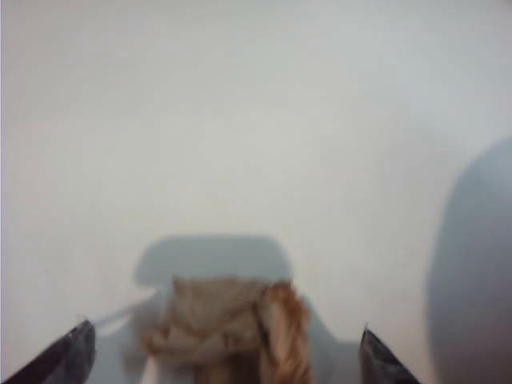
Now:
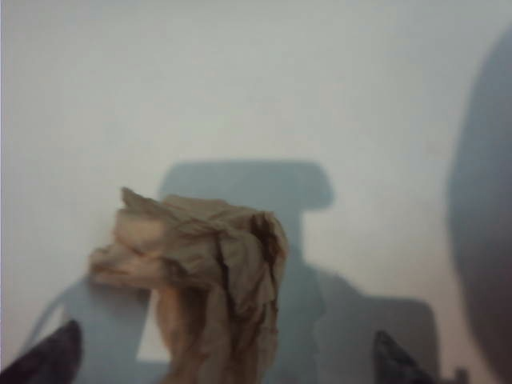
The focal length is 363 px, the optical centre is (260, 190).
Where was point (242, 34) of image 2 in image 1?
[266, 141]
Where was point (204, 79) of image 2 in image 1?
[232, 174]
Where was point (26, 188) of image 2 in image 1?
[68, 250]
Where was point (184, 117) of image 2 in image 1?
[212, 203]
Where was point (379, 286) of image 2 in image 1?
hidden
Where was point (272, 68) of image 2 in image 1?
[288, 172]
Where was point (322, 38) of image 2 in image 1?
[330, 153]
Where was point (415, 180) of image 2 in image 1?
[401, 280]
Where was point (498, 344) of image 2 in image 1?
out of view
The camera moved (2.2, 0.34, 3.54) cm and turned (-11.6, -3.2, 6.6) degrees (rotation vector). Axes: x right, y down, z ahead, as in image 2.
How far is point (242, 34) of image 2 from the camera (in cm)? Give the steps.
In image 1: (266, 141)
Lens distortion: small
Corrected for the turn = (266, 141) rotated by (11.6, 3.2, -6.6) degrees = (277, 61)
Parallax in x = 277 − 242 = 35 px
Pixels from centre = 277 − 260 = 17 px
Depth = (focal length × move right − pixels from centre × move ahead) ÷ parallax = (363 × 2.2 − 17 × 3.54) ÷ 35 = (798.6 − 60.18) ÷ 35 = 738.42 ÷ 35 = 21.1 cm
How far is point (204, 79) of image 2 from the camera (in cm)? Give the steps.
In image 1: (232, 174)
Lens distortion: small
Corrected for the turn = (232, 174) rotated by (11.6, 3.2, -6.6) degrees = (246, 101)
Parallax in x = 246 − 204 = 42 px
Pixels from centre = 246 − 260 = -14 px
Depth = (focal length × move right − pixels from centre × move ahead) ÷ parallax = (363 × 2.2 − (-14) × 3.54) ÷ 42 = (798.6 − (-49.56)) ÷ 42 = 848.16 ÷ 42 = 20.2 cm
